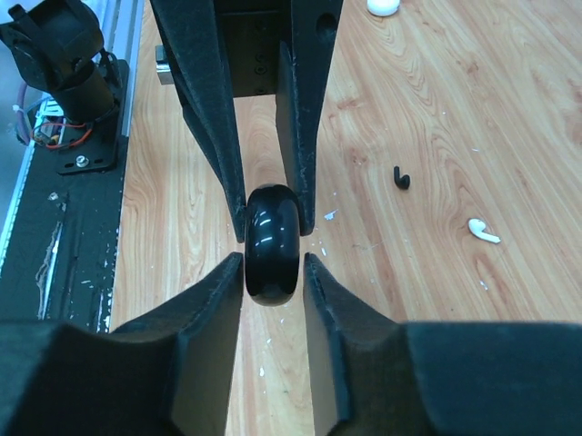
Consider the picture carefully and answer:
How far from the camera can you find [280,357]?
0.307 meters

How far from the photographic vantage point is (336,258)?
35.0 centimetres

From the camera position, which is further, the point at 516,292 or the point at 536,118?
the point at 536,118

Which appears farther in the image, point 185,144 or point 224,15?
point 185,144

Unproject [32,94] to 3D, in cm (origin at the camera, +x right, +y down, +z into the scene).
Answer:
(-36.0, -17.0, 49.1)

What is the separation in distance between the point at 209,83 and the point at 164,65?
2.38 inches

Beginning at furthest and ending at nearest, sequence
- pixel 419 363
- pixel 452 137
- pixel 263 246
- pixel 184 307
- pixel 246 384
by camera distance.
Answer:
pixel 452 137, pixel 246 384, pixel 263 246, pixel 184 307, pixel 419 363

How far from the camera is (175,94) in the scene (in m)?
0.482

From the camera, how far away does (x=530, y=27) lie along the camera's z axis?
512 mm

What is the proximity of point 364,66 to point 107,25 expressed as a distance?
42.1 cm

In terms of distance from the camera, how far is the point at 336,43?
519 mm

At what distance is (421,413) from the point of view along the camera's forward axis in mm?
30

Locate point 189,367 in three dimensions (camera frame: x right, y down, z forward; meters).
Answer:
(-0.019, 0.029, 0.067)

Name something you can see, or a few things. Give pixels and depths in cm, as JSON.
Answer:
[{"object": "black earbud", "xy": [404, 180], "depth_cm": 38.0}]

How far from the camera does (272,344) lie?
0.312 metres

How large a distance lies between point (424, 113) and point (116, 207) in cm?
38.3

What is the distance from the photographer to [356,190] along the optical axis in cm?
38.8

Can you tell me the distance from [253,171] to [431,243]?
0.208 metres
